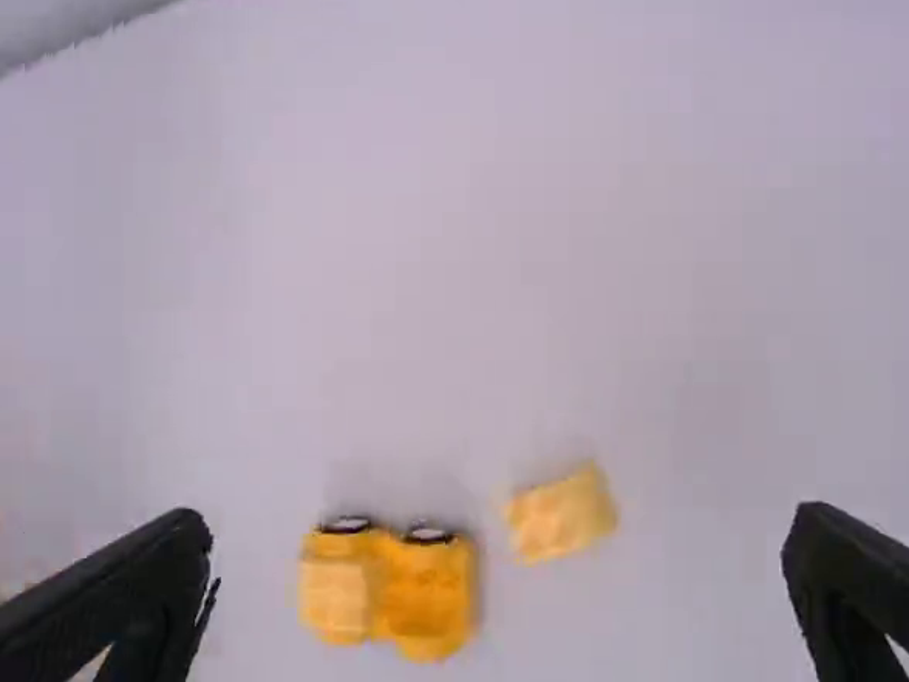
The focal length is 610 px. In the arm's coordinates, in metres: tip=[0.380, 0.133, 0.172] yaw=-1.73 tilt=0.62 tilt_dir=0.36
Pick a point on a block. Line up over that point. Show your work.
Block: pixel (560, 512)
Spot straight below the gripper: (647, 418)
Gap right in the picture ~ -0.040 m
Gap up in the picture ~ -0.044 m
Picture right, in the arm's axes = (cos(yaw), sin(yaw)) = (cos(-1.73), sin(-1.73)) = (-0.159, -0.987)
Picture up, in the arm's axes = (-sin(yaw), cos(yaw)) = (0.987, -0.159)
Move = gap right * picture right + gap up * picture up = -0.040 * (-0.159, -0.987) + (-0.044) * (0.987, -0.159) = (-0.037, 0.046) m
New position = tip + move = (0.380, 0.133) + (-0.037, 0.046) = (0.343, 0.179) m
Length of the move = sqrt((-0.037)**2 + 0.046**2) = 0.059 m
Already lined up (within 0.02 m)? 0.059 >= 0.02, so no
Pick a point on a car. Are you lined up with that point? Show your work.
Car: pixel (385, 582)
Spot straight below the gripper: (647, 418)
Gap right in the picture ~ -0.128 m
Gap up in the picture ~ -0.082 m
Picture right, in the arm's axes = (cos(yaw), sin(yaw)) = (cos(-1.73), sin(-1.73)) = (-0.159, -0.987)
Picture up, in the arm's axes = (-sin(yaw), cos(yaw)) = (0.987, -0.159)
Move = gap right * picture right + gap up * picture up = -0.128 * (-0.159, -0.987) + (-0.082) * (0.987, -0.159) = (-0.061, 0.139) m
New position = tip + move = (0.380, 0.133) + (-0.061, 0.139) = (0.319, 0.272) m
Length of the move = sqrt((-0.061)**2 + 0.139**2) = 0.152 m
Lined up (within 0.02 m)? 0.152 >= 0.02, so no
